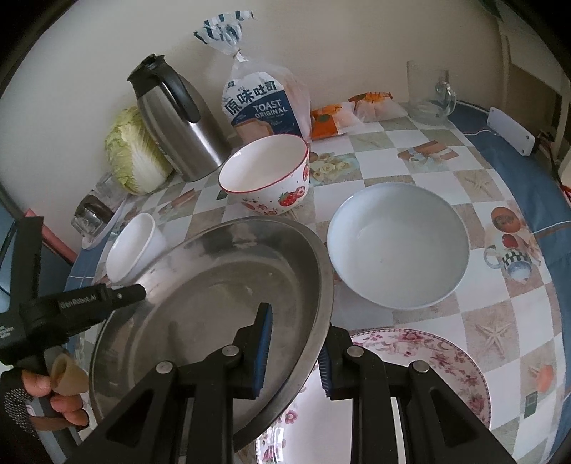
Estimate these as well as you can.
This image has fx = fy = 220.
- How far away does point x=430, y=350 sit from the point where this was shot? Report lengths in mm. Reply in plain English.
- The camera is separated from point x=430, y=350 by 127 mm.
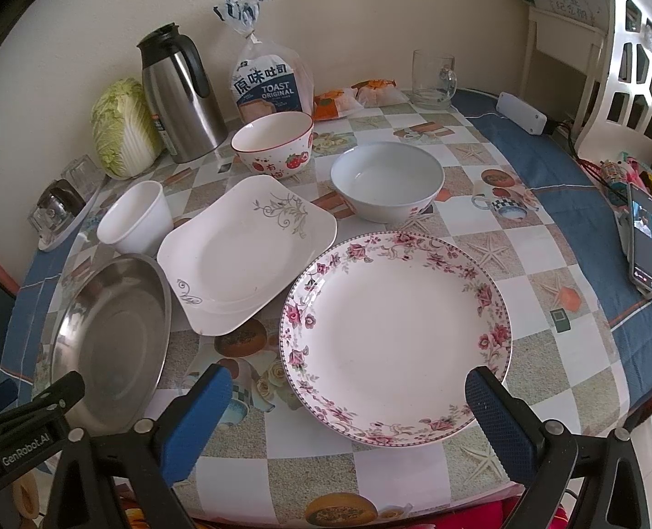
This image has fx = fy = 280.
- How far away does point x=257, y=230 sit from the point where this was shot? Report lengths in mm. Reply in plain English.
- The camera is separated from point x=257, y=230 by 309 mm.
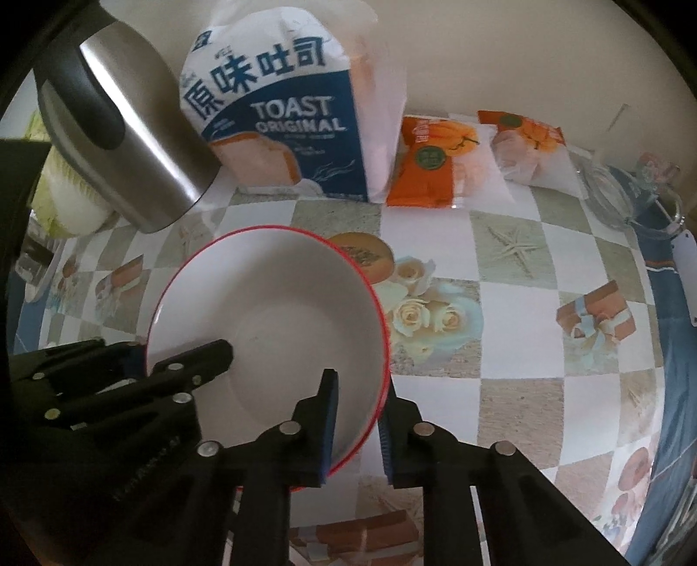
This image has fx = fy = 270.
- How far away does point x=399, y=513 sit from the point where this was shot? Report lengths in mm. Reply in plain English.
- The camera is separated from point x=399, y=513 by 121 mm.
